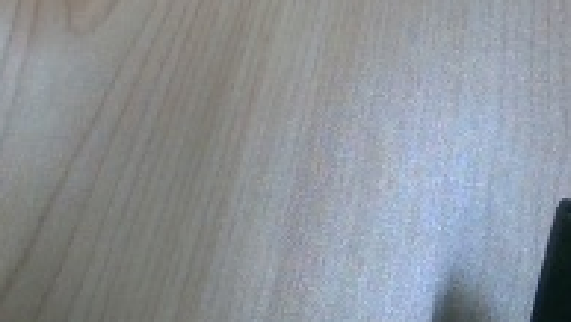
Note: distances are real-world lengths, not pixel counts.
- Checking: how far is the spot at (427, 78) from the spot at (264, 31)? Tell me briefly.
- About 0.032 m apart.
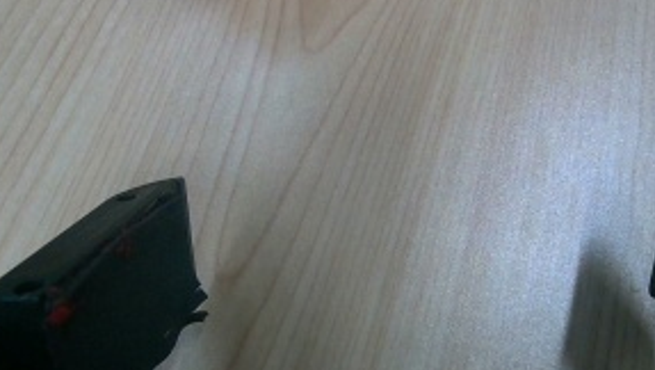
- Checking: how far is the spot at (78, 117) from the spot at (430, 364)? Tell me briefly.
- About 0.099 m apart.
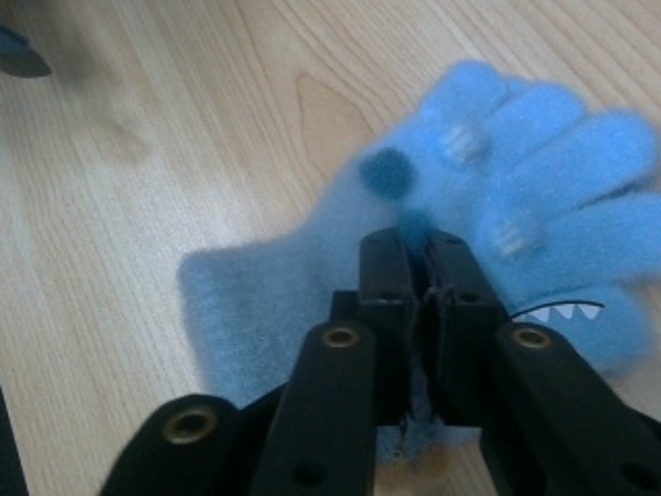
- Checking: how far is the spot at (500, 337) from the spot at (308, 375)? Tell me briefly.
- About 0.030 m apart.
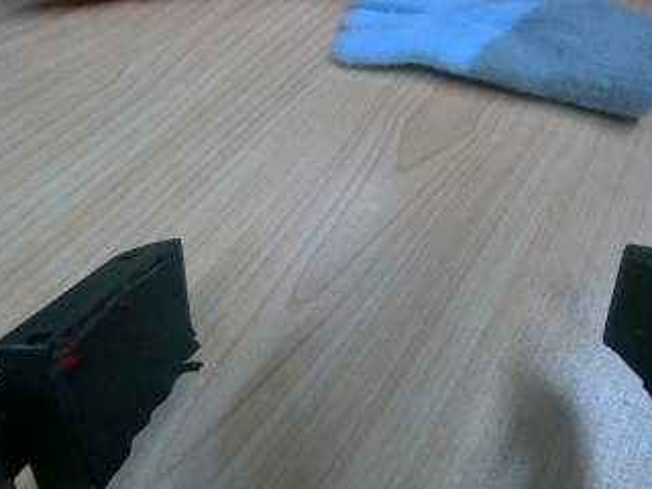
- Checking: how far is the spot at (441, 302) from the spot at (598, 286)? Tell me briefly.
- About 0.044 m apart.
